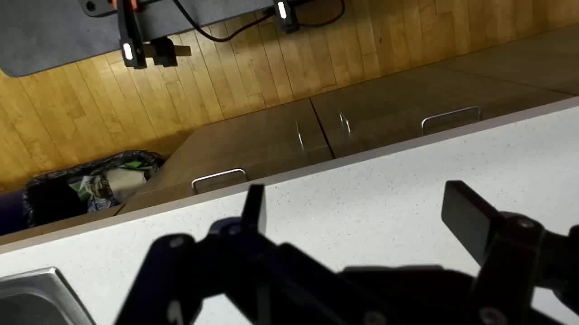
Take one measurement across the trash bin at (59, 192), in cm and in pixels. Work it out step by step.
Real size ≈ 37.9 cm
Edge pixels: (23, 205), (159, 167)
Size in pixels = √((159 - 23)² + (205 - 167)²) = 141 px
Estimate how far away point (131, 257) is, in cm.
53.0
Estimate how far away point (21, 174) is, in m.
1.40
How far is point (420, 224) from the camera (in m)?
0.52
